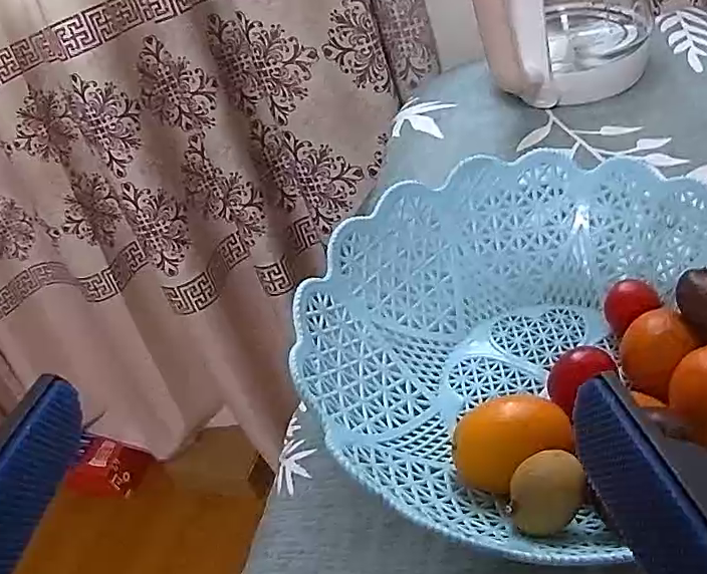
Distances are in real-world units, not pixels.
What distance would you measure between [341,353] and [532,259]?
11.9cm

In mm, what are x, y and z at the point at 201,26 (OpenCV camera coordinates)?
(-183, -311, 682)

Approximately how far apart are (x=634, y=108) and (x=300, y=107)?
415mm

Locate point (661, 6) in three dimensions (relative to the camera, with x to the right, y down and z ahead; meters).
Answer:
(0.343, -0.294, 0.565)

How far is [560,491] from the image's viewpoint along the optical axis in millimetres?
183

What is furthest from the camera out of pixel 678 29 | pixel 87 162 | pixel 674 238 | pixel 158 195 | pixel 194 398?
pixel 194 398

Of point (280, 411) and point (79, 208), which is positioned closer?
point (79, 208)

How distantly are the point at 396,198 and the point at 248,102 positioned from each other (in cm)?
51.2

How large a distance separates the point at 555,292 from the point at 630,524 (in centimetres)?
22.4

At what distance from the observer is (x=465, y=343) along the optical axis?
290 mm

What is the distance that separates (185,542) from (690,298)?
1.106 m

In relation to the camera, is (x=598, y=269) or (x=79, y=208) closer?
(x=598, y=269)

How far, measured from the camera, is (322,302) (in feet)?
0.850

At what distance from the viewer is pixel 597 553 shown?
0.149 meters

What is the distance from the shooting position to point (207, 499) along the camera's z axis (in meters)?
1.177

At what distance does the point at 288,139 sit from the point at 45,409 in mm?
692

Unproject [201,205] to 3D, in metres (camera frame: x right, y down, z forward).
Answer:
(-0.212, -0.112, 0.838)

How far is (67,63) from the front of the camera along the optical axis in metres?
0.677

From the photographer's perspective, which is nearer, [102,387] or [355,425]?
[355,425]

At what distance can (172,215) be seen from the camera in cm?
81.7

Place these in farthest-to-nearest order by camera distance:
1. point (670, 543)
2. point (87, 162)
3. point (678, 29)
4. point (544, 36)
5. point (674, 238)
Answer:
1. point (87, 162)
2. point (678, 29)
3. point (544, 36)
4. point (674, 238)
5. point (670, 543)

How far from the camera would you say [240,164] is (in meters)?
0.771

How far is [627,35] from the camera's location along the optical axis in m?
0.468
